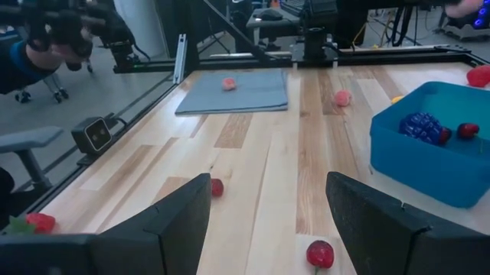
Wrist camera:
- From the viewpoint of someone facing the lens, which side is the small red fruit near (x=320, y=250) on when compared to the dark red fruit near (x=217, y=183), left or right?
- left
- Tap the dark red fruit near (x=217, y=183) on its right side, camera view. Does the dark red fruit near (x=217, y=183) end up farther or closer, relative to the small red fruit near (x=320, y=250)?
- farther
